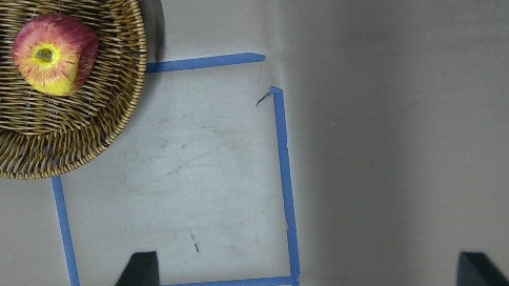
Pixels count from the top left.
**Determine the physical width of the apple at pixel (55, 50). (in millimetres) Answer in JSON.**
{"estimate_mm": 67}

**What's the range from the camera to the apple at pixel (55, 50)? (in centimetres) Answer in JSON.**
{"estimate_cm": 41.5}

